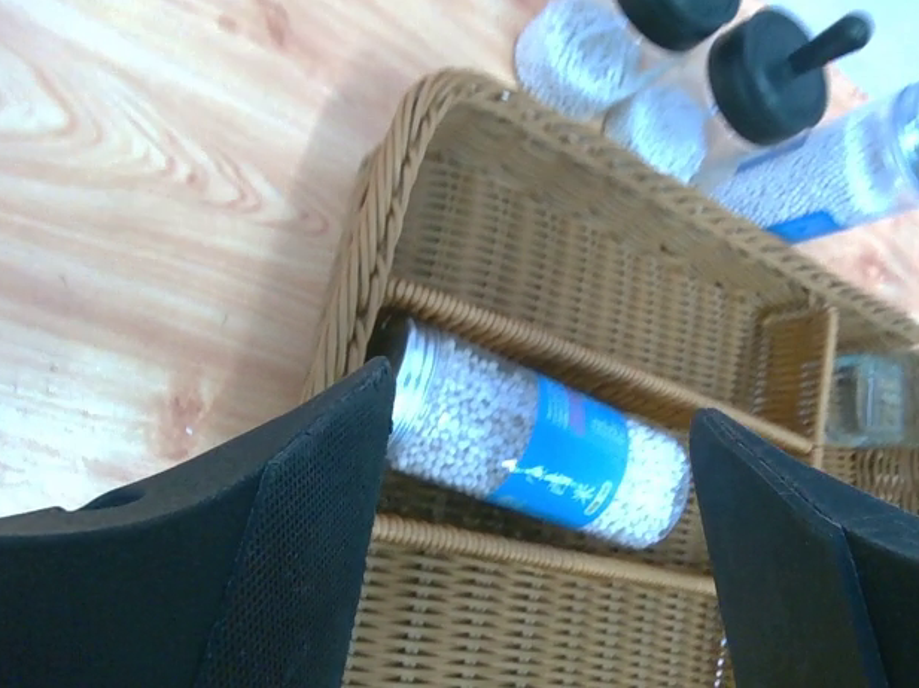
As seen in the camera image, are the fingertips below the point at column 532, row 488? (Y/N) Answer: N.
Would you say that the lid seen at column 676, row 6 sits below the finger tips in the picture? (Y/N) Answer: N.
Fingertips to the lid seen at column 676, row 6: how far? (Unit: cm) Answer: About 21.4 centimeters straight-line.
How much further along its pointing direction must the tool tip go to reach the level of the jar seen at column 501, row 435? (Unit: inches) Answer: Roughly 2.0 inches ahead of the tips.
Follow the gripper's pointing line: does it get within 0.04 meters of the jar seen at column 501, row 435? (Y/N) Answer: N.
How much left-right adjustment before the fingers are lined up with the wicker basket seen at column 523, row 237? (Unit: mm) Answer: Close to 14 millimeters left.
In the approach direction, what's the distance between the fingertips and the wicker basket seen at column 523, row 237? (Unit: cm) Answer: 17.4 centimeters from the fingertips.
